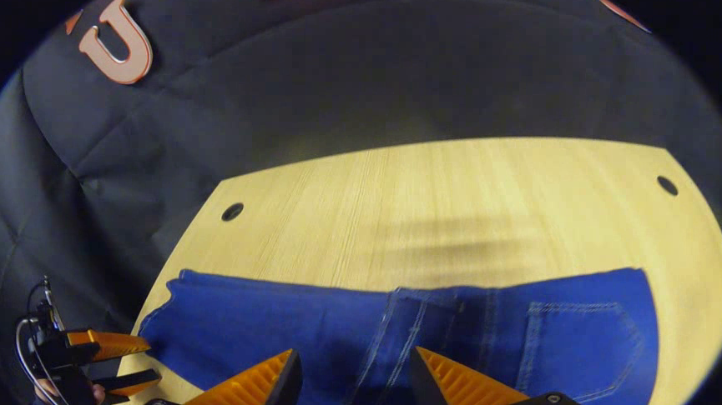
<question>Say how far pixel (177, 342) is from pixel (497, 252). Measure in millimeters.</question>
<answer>446</answer>
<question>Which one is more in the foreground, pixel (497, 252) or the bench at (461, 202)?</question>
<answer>pixel (497, 252)</answer>
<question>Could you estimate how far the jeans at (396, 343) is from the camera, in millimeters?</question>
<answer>212</answer>
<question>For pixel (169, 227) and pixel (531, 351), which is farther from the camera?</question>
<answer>pixel (169, 227)</answer>
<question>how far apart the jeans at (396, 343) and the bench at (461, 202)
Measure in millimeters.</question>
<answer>234</answer>
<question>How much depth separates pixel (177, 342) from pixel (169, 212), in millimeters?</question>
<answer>328</answer>
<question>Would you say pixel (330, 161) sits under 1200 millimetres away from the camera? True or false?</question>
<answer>true</answer>
